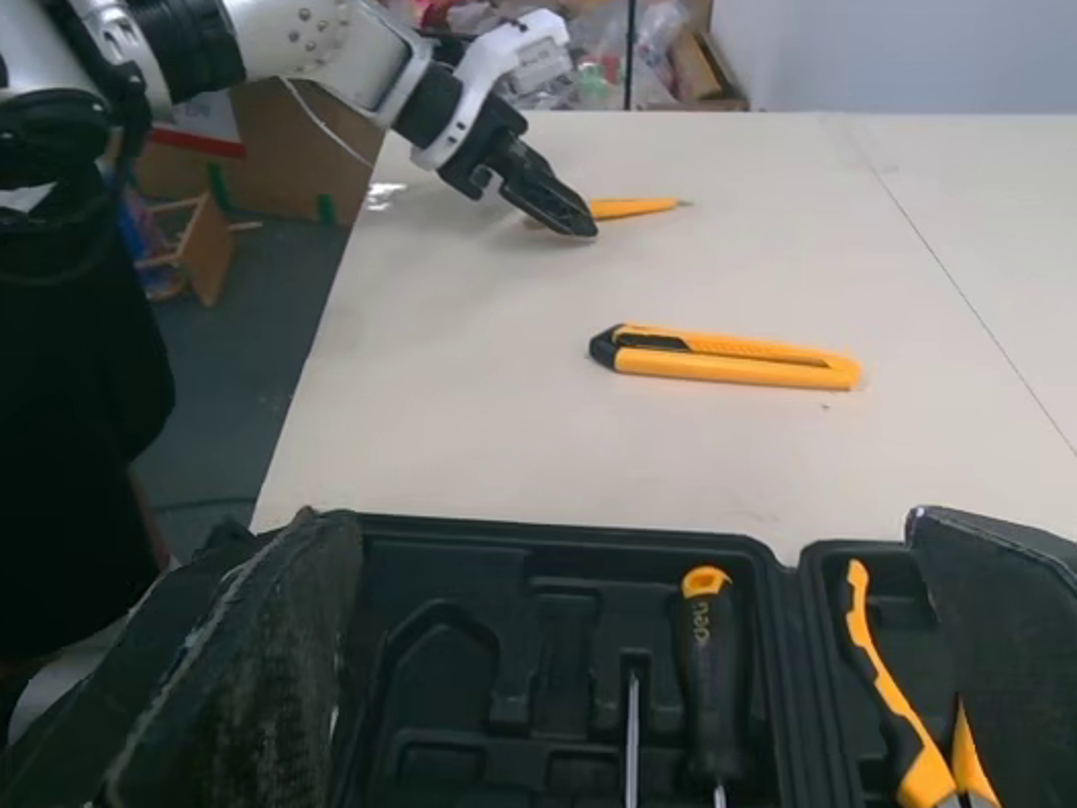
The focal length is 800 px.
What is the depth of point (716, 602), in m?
0.29
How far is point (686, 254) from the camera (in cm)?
51.5
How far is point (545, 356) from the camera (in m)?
0.44
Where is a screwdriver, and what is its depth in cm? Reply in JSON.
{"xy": [712, 649], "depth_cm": 27.7}
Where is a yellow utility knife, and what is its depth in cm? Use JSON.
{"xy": [645, 349], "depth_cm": 42.7}
